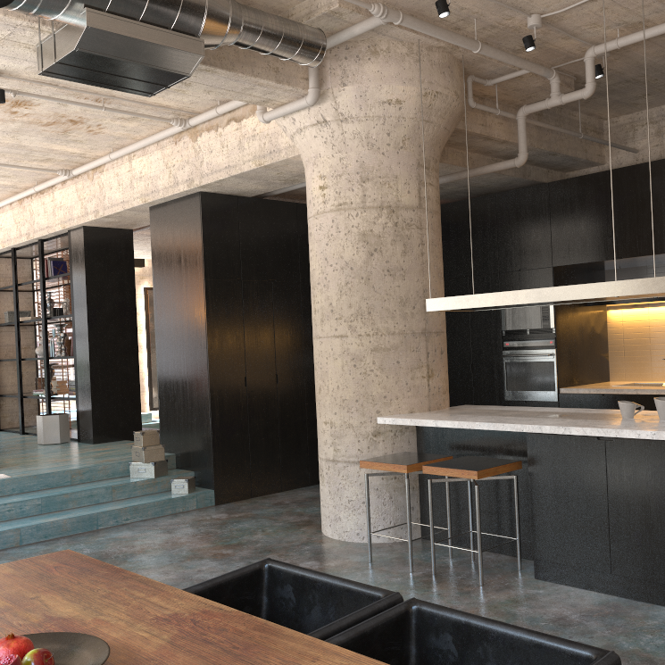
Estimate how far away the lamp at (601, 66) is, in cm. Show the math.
Edge pixels: (600, 56), (600, 79)
True span ≈ 18.5 cm
Span in pixels = 79 − 56 = 23 px
Focal length ≈ 790 px
Distance from the camera = focal length × true span / span in pixels = 790 × 18.5 / 23 = 635.4 cm
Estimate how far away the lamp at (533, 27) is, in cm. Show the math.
Edge pixels: (536, 13), (527, 51)
True span ≈ 28.0 cm
Span in pixels = √((536 − 527)² + (51 − 13)²) = 39 px
Distance from the camera = focal length × true span / span in pixels = 790 × 28.0 / 39 = 567.2 cm
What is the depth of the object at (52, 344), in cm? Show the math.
Edge pixels: (52, 327), (53, 357)
True span ≈ 42.7 cm
Span in pixels = √((53 − 52)² + (357 − 327)²) = 30 px
Distance from the camera = focal length × true span / span in pixels = 790 × 42.7 / 30 = 1124.4 cm
